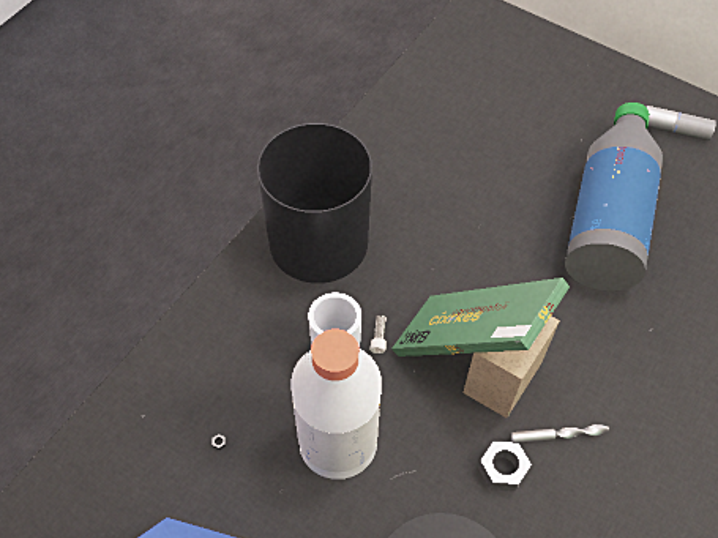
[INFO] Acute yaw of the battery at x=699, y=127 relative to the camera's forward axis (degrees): 74°
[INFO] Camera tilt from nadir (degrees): 34°
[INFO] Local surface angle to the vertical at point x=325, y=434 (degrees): 0°
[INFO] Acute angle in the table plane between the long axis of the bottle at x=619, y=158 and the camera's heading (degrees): 15°
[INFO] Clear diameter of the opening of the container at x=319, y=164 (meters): 0.086 metres
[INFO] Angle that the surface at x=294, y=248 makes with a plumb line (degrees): 1°
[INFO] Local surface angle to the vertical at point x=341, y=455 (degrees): 0°
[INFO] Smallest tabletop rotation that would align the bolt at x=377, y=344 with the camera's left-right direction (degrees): 84°
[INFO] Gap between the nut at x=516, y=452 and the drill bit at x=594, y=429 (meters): 0.006 metres
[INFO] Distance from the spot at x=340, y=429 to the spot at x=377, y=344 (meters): 0.139 metres
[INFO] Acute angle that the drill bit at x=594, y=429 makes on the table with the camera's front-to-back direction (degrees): 84°
